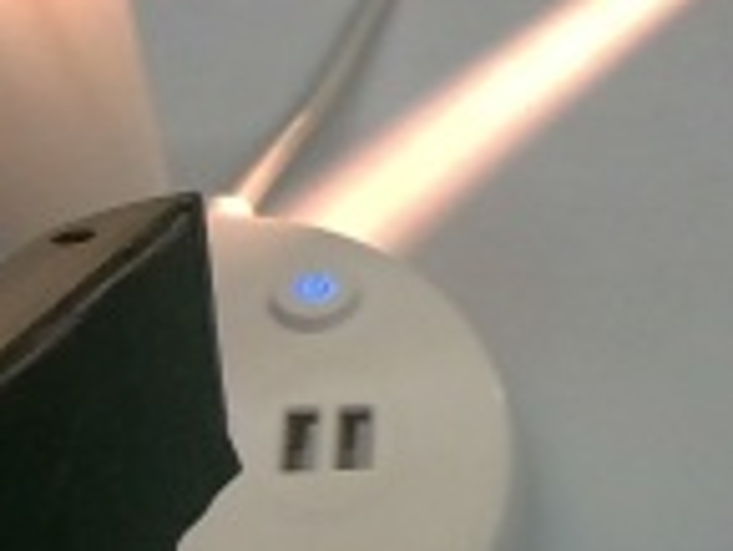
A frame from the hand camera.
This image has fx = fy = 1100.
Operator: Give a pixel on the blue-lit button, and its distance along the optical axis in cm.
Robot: column 305, row 290, 21.3 centimetres
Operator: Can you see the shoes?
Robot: no
